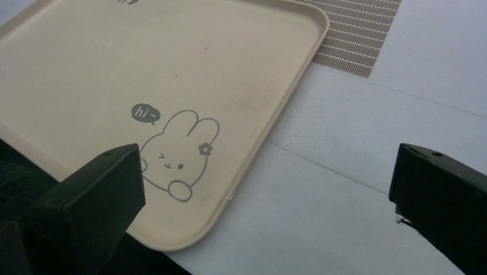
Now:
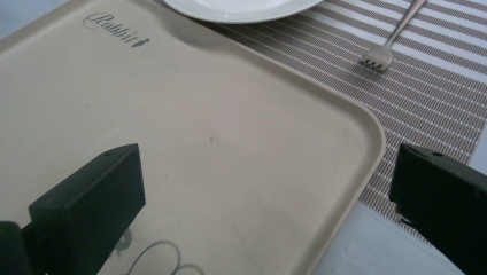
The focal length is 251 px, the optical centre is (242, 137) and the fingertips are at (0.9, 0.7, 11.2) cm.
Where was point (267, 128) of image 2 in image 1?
[245, 35]
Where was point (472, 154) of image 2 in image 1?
[394, 16]
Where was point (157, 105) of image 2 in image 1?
[160, 36]
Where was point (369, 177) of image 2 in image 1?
[316, 47]
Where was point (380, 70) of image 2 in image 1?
out of view
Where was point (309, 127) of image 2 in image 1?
[276, 28]
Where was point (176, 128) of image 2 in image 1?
[177, 47]
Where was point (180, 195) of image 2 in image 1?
[190, 83]
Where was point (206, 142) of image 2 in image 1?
[202, 50]
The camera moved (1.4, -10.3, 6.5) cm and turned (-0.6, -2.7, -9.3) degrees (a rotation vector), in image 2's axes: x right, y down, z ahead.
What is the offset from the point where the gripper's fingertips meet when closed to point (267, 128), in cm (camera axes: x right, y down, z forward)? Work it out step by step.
In image 1: (245, 35)
Lens distortion: small
Without the rotation = (245, 35) rotated by (0.6, 2.7, 9.3) degrees = (274, 34)
Parallax in y = 34 - 128 = -94 px
Pixels from centre = 34 - 137 = -103 px
Depth = (focal length * move down - pixels from centre * move ahead) / parallax = (251 * (-10.3) - (-103) * 6.5) / (-94) = (-2585.3 - (-669.5)) / (-94) = -1915.8 / (-94) = 20.4 cm
Right of the camera = (x - centre x) * depth / focal length = (267 - 242) * 20.4 / 251 = 2.0 cm
Down from the camera = (y - centre y) * depth / focal length = (128 - 137) * 20.4 / 251 = -0.7 cm
From the fingertips = (right, down, depth) - fingertips = (2.0, -0.7, 20.4) - (0.9, 0.7, 11.2) = (1.1, -1.4, 9.2) cm
Between the fingers? no
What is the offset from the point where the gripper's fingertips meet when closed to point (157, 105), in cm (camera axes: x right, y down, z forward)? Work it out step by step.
In image 1: (160, 36)
Lens distortion: small
Without the rotation = (160, 36) rotated by (0.6, 2.7, 9.3) degrees = (190, 23)
Parallax in y = 23 - 105 = -82 px
Pixels from centre = 23 - 137 = -114 px
Depth = (focal length * move down - pixels from centre * move ahead) / parallax = (251 * (-10.3) - (-114) * 6.5) / (-82) = (-2585.3 - (-741)) / (-82) = -1844.3 / (-82) = 22.5 cm
Right of the camera = (x - centre x) * depth / focal length = (157 - 242) * 22.5 / 251 = -7.6 cm
Down from the camera = (y - centre y) * depth / focal length = (105 - 137) * 22.5 / 251 = -2.9 cm
From the fingertips = (right, down, depth) - fingertips = (-7.6, -2.9, 22.5) - (0.9, 0.7, 11.2) = (-8.5, -3.6, 11.3) cm
Between the fingers? no
